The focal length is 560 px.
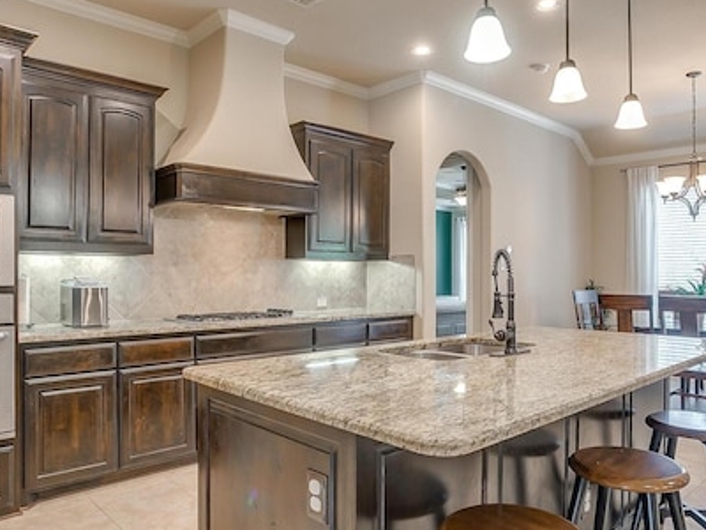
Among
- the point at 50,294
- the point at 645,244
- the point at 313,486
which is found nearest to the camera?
the point at 313,486

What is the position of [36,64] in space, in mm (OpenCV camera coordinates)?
(-1816, -1150, 3307)

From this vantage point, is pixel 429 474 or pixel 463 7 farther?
pixel 463 7

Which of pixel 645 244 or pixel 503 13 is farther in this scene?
pixel 645 244

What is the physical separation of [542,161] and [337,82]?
2691mm

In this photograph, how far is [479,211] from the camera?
586cm

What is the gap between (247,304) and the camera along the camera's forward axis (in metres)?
4.64

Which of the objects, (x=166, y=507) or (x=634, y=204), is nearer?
(x=166, y=507)

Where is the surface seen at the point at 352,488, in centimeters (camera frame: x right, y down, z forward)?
(0, 56, 141)

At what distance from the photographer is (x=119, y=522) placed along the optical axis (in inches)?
115

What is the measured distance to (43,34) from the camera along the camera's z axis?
12.0ft

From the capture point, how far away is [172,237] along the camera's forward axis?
4.20m

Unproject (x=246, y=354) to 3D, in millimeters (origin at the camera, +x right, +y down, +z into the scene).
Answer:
(-727, 613, 3874)

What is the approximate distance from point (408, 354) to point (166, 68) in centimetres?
302

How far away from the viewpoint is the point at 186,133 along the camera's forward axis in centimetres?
414

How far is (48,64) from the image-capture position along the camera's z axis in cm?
336

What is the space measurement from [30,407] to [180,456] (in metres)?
0.97

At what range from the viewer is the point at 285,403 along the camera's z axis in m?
1.54

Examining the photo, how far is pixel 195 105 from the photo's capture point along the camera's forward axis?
4244mm

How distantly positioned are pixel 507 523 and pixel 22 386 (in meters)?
2.66

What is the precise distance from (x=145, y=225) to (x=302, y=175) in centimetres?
121

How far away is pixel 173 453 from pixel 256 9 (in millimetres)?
2998

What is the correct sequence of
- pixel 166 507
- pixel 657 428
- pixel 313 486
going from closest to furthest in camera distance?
1. pixel 313 486
2. pixel 657 428
3. pixel 166 507
